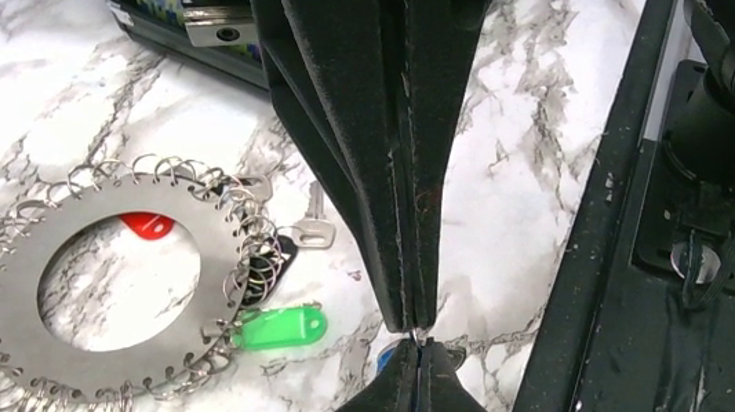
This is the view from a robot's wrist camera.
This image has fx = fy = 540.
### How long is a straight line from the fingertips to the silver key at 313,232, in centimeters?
The distance separating the silver key at 313,232 from the fingertips is 19.5 cm.

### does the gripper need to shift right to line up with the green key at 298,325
no

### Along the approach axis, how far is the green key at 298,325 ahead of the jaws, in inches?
In the pointing direction, the distance still to close between the jaws and the green key at 298,325 is 3.5 in.

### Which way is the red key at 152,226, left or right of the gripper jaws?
Aligning the TCP with the red key at 152,226 requires a shift to the left.

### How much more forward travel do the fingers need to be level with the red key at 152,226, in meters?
Along where the gripper points, the separation between its tips and the red key at 152,226 is 0.151 m.

